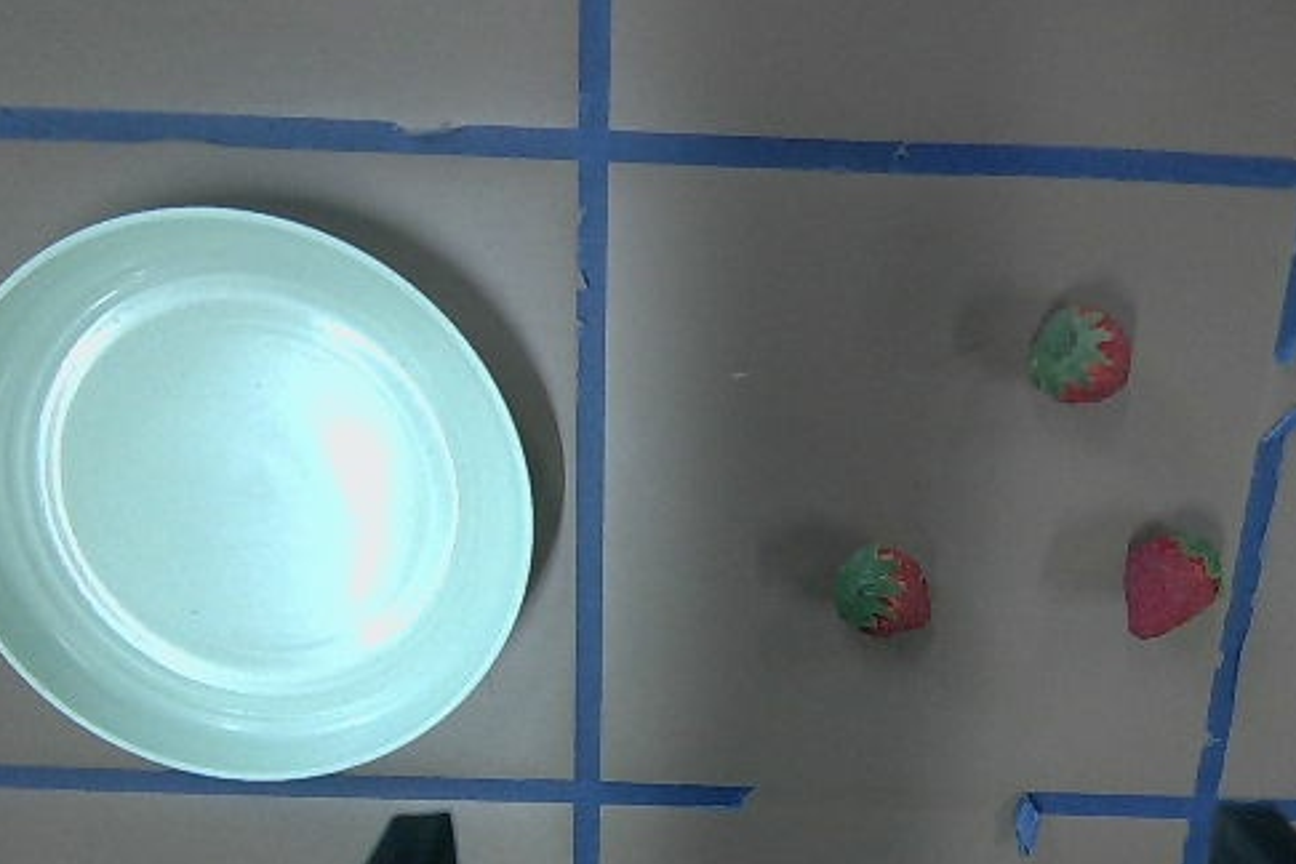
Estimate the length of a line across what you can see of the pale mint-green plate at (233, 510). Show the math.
Physical size ≈ 19.8 cm
Edges: (233, 212), (233, 777)
Size in the image = 777 − 212 = 565 px
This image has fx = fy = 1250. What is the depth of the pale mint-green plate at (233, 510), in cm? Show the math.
Depth = focal length × physical size ÷ size in the image = 1250 × 19.8 ÷ 565 = 43.8 cm
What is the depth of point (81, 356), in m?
0.411
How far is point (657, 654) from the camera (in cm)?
45.8
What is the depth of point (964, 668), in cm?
46.2
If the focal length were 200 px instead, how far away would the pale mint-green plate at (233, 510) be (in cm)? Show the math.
Depth = focal length × physical size ÷ size in the image = 200 × 19.8 ÷ 565 = 7.0 cm
